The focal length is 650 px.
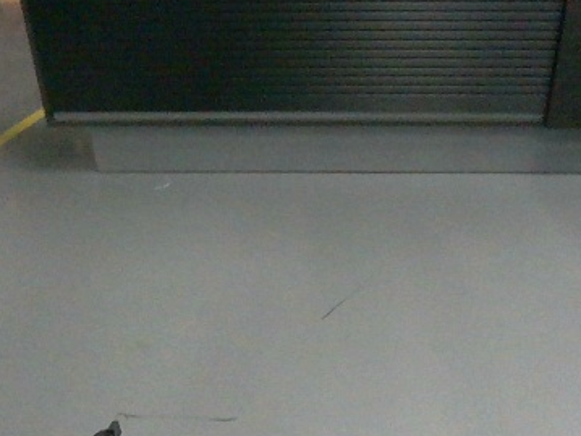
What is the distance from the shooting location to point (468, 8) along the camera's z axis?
165.6 centimetres

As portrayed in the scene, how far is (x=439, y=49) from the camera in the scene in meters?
1.715

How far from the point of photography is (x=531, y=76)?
5.547ft

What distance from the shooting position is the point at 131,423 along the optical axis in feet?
3.032

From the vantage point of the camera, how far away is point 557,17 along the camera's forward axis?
1621mm

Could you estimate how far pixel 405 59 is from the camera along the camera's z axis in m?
1.728

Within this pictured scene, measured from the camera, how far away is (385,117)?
1.791m

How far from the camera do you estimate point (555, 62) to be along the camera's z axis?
1668 millimetres

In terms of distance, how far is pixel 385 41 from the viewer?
1.719 meters
